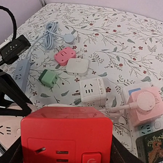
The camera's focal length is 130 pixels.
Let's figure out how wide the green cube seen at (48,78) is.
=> 4.9 cm
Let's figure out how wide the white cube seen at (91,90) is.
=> 5.8 cm
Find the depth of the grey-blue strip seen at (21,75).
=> 38.8 cm
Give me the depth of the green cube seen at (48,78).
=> 35.8 cm
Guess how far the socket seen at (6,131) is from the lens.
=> 19.6 cm
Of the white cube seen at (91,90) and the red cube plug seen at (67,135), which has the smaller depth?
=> the red cube plug
